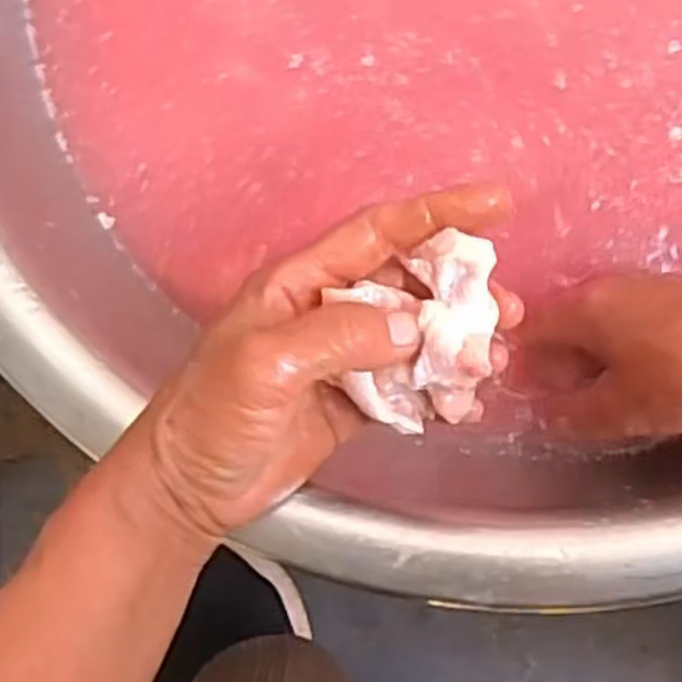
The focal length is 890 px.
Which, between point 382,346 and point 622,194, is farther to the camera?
point 622,194

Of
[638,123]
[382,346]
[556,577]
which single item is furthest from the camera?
[638,123]

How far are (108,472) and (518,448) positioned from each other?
0.192m

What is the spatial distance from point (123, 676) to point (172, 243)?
196mm

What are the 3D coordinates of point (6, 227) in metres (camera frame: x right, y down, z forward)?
(-0.129, -0.044, 0.356)

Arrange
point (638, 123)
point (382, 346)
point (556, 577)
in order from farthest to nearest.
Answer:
point (638, 123) → point (556, 577) → point (382, 346)

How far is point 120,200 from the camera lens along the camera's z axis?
0.418m

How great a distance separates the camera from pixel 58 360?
346mm

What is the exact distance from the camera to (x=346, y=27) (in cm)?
39.3

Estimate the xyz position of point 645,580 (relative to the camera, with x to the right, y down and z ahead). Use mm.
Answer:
(116, 91, 332)

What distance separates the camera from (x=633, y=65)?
37.8 centimetres

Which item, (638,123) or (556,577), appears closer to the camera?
(556,577)

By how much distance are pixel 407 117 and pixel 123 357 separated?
16.0cm

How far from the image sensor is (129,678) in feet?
0.983

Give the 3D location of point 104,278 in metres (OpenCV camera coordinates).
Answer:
(-0.101, -0.027, 0.392)

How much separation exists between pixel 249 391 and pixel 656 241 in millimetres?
210

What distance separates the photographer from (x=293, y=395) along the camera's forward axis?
11.14 inches

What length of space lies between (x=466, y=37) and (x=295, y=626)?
0.328 metres

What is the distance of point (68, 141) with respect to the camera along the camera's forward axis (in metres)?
0.416

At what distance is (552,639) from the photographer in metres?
0.500

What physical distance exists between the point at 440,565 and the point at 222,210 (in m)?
0.187

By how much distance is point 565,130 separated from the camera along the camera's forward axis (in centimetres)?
38.7
